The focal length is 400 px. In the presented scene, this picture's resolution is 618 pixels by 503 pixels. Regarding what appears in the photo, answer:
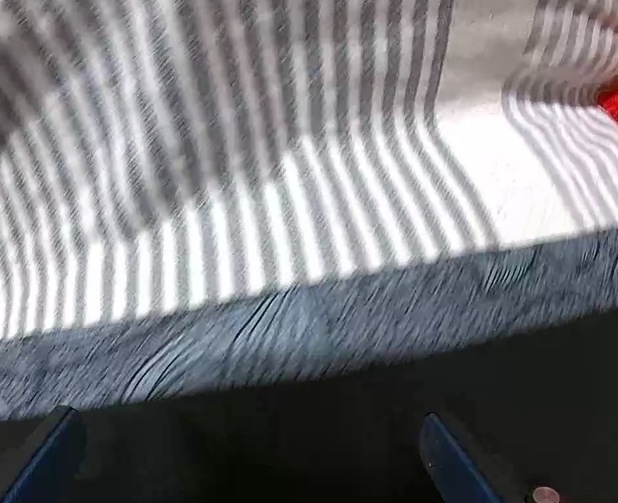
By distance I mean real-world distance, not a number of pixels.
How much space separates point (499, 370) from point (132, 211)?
7.15 inches

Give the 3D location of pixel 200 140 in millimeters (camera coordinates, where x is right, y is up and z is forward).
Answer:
(-53, 56, 190)

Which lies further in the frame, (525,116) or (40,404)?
(525,116)

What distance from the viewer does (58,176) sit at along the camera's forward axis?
18.2 centimetres

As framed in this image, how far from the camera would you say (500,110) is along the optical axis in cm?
21.1

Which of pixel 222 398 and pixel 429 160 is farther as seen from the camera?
pixel 429 160

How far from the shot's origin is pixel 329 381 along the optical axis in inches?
5.78

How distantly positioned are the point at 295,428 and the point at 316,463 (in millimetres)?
15

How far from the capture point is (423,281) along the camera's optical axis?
157 millimetres

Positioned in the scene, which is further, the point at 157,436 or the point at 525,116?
the point at 525,116

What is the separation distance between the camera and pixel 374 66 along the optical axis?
186 mm

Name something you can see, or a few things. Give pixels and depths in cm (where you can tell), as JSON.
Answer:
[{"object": "grey-and-white striped duvet", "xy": [149, 76]}, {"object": "pants", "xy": [312, 468], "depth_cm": 12.9}]

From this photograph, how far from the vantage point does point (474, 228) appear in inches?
6.93

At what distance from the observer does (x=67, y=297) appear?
0.574 feet

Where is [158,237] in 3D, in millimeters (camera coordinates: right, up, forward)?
(-71, 7, 180)

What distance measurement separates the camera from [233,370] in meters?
0.146

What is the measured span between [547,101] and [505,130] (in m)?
0.055
